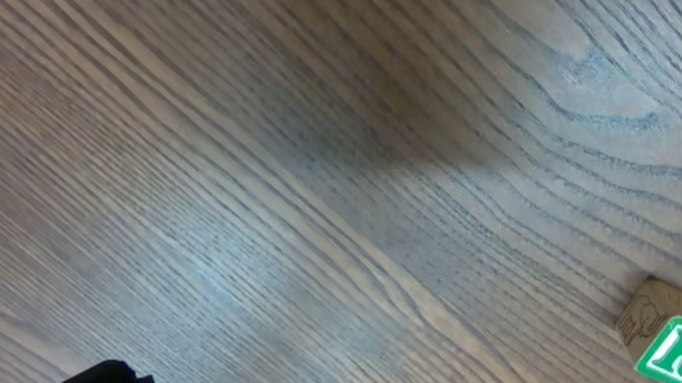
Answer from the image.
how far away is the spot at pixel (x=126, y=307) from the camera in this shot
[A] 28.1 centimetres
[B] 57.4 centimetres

[A]

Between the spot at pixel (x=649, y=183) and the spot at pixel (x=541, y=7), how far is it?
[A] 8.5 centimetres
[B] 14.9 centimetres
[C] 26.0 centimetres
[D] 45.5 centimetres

[A]

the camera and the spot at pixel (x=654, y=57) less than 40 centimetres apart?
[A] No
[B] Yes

[B]

